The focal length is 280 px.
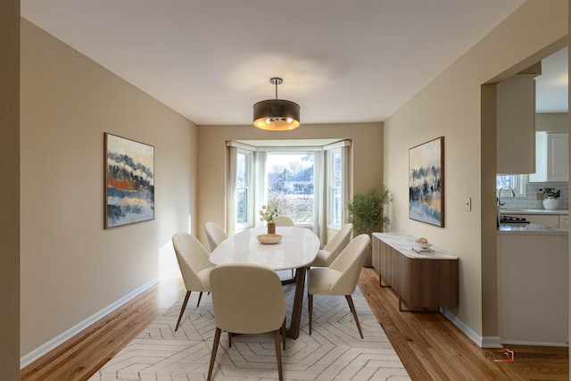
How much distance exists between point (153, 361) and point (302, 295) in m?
1.26

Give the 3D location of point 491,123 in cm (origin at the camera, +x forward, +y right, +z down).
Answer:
(231, 172, -56)

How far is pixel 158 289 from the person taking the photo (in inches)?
145

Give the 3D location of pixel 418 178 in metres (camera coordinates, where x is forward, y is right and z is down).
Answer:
(3.49, 1.69, -0.15)

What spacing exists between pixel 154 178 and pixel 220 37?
7.53ft

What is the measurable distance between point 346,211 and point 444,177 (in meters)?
2.58

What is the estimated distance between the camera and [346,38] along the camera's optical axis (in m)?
2.30

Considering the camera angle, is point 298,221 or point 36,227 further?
point 298,221

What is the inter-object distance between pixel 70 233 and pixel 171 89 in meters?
2.00

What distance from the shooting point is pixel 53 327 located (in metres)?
2.29

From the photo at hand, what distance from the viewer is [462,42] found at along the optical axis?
237cm

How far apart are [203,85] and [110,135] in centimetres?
117

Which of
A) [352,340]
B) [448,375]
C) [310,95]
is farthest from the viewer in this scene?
[310,95]

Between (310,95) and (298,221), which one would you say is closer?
(310,95)

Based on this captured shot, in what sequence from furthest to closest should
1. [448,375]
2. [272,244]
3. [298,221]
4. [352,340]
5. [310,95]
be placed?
[298,221]
[310,95]
[272,244]
[352,340]
[448,375]

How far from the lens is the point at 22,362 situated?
2027 mm

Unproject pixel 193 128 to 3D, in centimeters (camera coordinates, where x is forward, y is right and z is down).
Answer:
(519, -173, -117)

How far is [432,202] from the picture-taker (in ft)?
10.2

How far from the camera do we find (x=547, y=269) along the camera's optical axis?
7.51 feet

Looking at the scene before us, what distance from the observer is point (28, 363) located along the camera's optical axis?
2066mm

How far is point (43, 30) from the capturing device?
2195mm

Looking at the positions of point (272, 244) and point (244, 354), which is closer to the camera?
point (244, 354)

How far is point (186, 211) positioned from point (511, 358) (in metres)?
4.54
